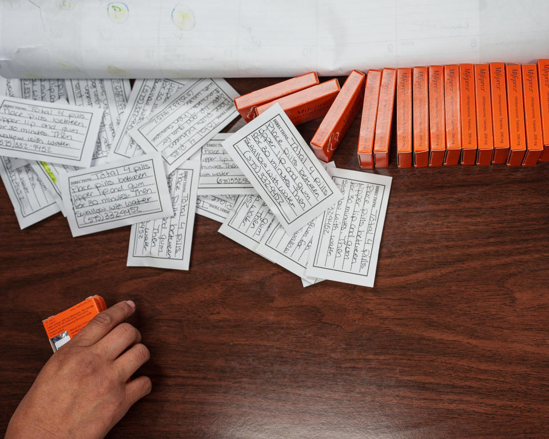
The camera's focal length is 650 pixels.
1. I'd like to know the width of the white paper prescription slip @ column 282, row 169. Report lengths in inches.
2.1 inches
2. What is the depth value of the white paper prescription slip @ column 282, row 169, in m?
0.499 metres
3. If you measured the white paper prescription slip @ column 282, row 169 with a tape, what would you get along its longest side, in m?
0.089 metres
